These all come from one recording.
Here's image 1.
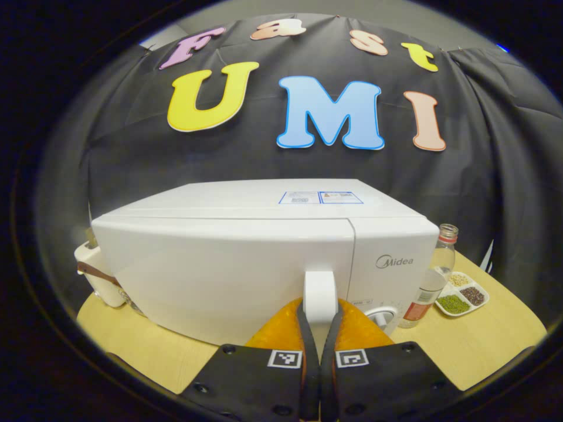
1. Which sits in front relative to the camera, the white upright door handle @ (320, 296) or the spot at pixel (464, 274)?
the white upright door handle @ (320, 296)
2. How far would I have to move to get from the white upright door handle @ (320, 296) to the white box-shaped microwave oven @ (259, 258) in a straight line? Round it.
5 centimetres
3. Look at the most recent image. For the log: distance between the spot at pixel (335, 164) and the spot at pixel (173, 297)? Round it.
58 centimetres
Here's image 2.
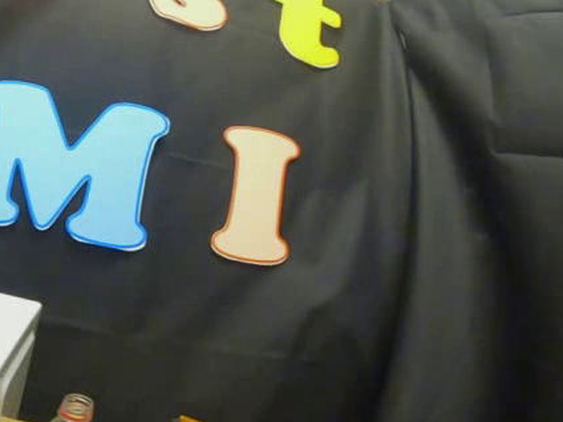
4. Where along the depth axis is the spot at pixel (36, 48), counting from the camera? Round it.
69 centimetres
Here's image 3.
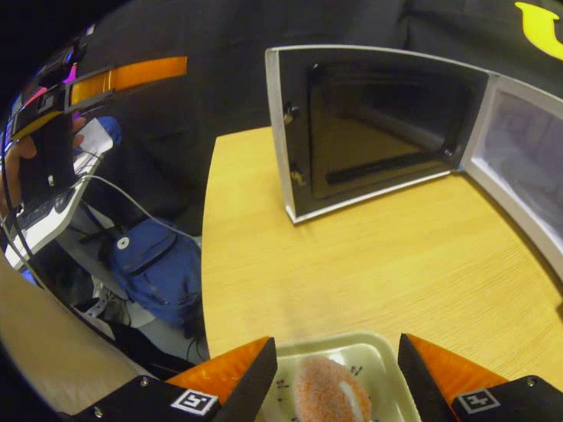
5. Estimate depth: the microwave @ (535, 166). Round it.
25 centimetres
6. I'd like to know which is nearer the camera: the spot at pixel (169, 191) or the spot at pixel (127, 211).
the spot at pixel (127, 211)
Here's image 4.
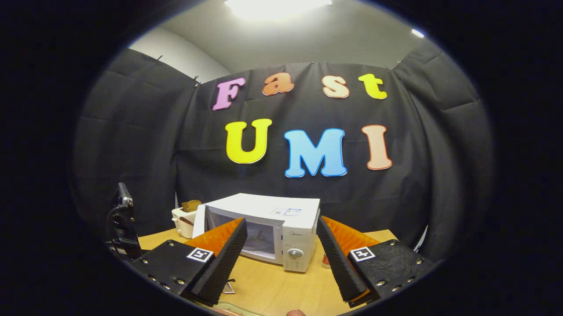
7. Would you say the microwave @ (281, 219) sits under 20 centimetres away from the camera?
no
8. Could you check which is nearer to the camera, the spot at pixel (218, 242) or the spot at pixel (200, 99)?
the spot at pixel (218, 242)
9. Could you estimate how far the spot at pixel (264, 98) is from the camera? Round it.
94 centimetres
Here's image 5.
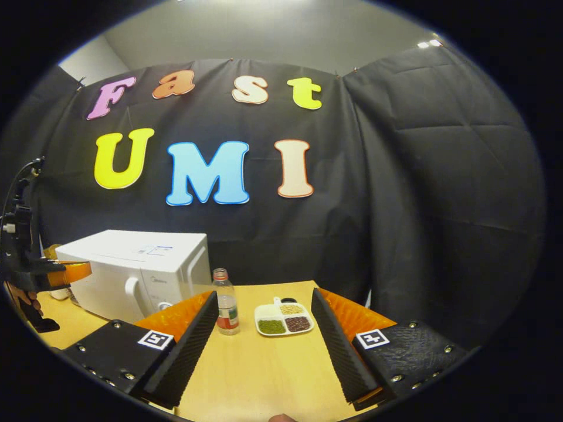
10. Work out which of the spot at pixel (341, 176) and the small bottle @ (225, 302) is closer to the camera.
the small bottle @ (225, 302)
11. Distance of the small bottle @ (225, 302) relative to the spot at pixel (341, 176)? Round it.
76 centimetres
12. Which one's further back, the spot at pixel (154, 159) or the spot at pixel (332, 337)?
the spot at pixel (154, 159)
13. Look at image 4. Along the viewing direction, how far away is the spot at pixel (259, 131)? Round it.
90 centimetres
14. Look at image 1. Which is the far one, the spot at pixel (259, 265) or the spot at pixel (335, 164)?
the spot at pixel (335, 164)
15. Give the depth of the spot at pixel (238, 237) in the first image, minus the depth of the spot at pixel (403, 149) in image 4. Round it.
-50 centimetres
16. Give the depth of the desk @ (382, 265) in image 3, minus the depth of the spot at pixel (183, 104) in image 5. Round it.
-41 centimetres
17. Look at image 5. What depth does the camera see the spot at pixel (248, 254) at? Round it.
79 centimetres
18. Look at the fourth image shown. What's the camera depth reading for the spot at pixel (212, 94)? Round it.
106 centimetres
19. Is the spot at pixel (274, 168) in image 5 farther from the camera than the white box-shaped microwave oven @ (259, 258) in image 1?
yes
